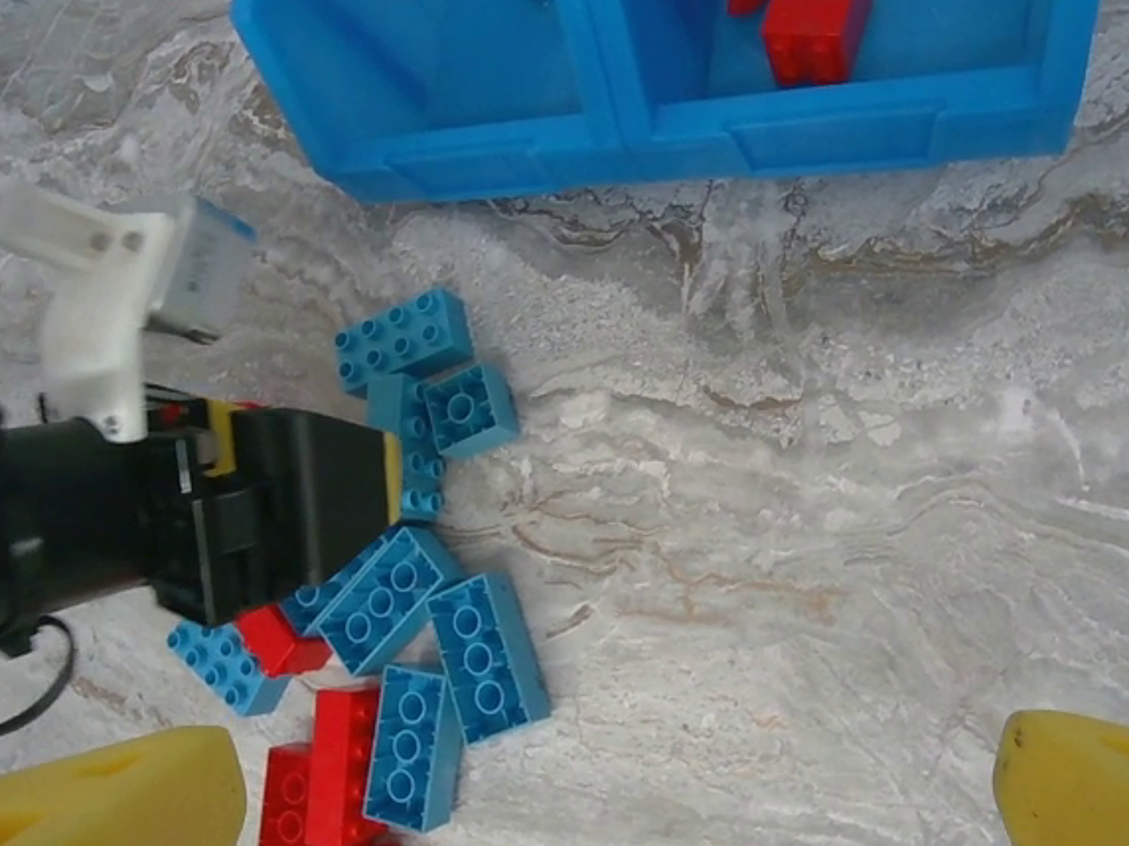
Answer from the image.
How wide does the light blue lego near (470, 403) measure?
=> Roughly 3.6 centimeters.
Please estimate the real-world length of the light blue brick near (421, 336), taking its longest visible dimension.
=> Roughly 6.5 centimeters.
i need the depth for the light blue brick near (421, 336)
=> Roughly 35.3 centimeters.
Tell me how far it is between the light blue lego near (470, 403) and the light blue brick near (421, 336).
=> Roughly 4.1 centimeters.
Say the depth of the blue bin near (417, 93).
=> Roughly 38.9 centimeters.
